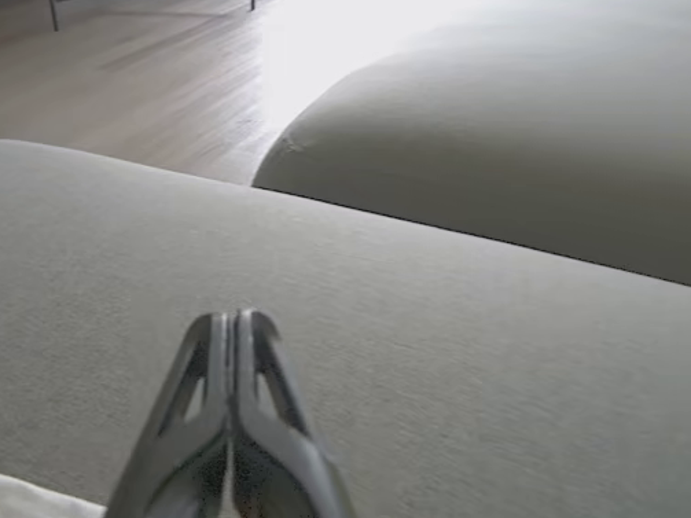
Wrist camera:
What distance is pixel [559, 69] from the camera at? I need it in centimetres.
66.6 cm
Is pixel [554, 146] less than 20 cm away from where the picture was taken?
no
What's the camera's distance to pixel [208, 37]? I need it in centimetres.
183.7 cm
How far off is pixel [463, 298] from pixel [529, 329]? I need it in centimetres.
3.2 cm
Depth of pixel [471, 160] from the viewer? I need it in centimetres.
55.0 cm
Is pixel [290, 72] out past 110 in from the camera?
no
